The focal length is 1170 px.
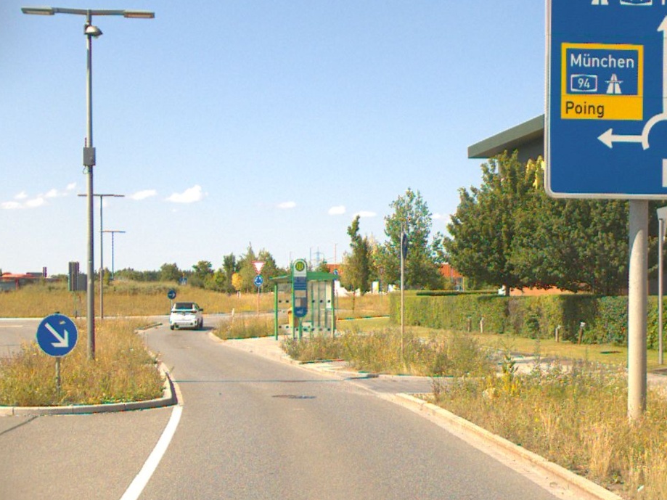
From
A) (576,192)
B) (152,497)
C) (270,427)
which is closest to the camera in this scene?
(152,497)

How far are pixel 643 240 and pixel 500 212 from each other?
10.8 m

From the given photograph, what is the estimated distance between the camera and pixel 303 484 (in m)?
10.1

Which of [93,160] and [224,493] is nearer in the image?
[224,493]

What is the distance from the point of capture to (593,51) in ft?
46.0

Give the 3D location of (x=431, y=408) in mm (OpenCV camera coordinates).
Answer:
(1446, 2234, 17140)

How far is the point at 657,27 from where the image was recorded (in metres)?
14.1

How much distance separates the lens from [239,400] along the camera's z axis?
19.3 meters

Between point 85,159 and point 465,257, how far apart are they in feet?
76.0

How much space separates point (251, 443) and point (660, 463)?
5322 millimetres

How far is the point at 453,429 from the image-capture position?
14.7m

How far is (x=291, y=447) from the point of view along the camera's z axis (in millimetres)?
12837

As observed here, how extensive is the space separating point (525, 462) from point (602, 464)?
179cm

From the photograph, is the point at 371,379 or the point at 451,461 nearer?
the point at 451,461

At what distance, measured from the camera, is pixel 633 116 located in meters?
14.1

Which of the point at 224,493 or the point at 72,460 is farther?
the point at 72,460

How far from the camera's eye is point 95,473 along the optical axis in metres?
10.7

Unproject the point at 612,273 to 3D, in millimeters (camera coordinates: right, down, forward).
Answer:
(8218, 648, 34222)

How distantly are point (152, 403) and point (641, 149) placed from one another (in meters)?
7.84

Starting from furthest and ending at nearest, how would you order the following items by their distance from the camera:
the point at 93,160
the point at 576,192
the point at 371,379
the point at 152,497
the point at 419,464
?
the point at 371,379 > the point at 93,160 > the point at 576,192 > the point at 419,464 > the point at 152,497

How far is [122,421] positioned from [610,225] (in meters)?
21.4

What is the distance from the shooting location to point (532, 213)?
1416 inches

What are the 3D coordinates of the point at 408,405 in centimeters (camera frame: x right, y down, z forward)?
(118, 235, 1849)
